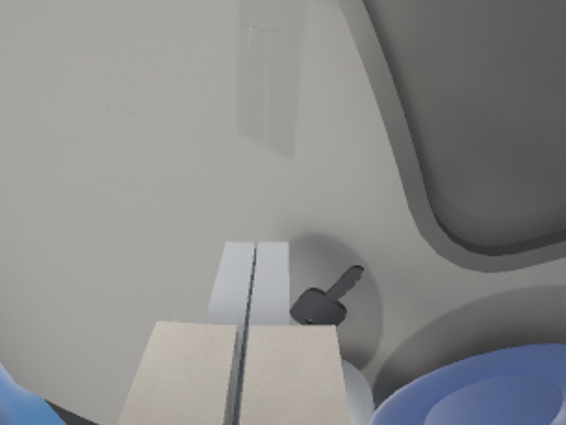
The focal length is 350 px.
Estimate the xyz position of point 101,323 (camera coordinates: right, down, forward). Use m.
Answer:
(-0.150, 0.091, 0.249)

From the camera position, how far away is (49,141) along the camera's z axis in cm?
18.4

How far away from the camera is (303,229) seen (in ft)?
0.498

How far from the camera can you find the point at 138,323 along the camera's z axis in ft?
0.745

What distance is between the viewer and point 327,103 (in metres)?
0.126

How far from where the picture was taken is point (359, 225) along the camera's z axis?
0.143 m

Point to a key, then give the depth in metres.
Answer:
(325, 303), 0.161 metres

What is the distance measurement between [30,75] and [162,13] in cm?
11.5

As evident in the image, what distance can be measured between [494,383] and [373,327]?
8.0 centimetres

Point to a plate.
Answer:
[494,414]

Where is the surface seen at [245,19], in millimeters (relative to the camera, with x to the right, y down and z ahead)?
(-15, -76, 121)

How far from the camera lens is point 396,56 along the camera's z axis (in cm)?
10.8

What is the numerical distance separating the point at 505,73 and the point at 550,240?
6.7cm

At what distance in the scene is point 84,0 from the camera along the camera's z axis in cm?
13.7

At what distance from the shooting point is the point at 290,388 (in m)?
0.064
